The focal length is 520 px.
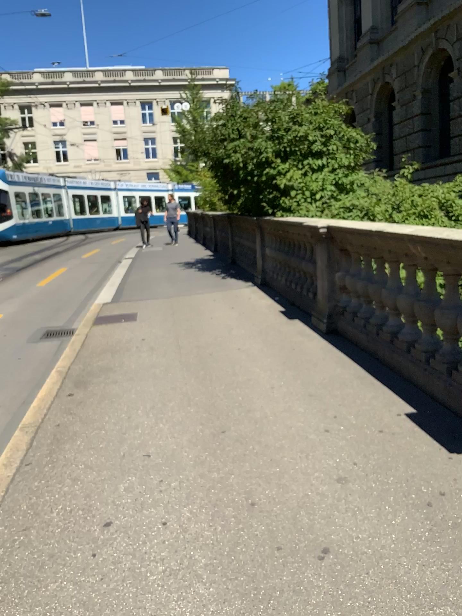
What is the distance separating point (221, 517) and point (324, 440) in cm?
85

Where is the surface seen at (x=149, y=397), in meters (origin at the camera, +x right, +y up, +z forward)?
(-0.59, -0.65, 3.72)

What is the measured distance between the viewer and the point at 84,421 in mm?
3381

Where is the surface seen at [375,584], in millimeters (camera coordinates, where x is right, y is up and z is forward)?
(504, -979, 1827)

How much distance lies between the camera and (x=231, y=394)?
3660 mm

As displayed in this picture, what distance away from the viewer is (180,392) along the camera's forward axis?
3775 millimetres

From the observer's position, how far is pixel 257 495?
2.43 metres

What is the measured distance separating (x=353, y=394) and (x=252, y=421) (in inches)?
29.0

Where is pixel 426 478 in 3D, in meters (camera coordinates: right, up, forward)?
(0.91, -0.81, 2.45)

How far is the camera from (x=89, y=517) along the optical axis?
237 centimetres

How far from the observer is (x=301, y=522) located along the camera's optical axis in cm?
220

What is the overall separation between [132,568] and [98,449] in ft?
3.50

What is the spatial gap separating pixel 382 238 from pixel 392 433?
4.91 feet

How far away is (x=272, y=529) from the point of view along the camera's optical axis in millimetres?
2176

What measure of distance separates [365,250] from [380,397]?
124 cm

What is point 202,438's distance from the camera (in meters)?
3.06

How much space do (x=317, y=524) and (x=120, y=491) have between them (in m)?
0.99

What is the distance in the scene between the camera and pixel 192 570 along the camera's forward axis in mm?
1975
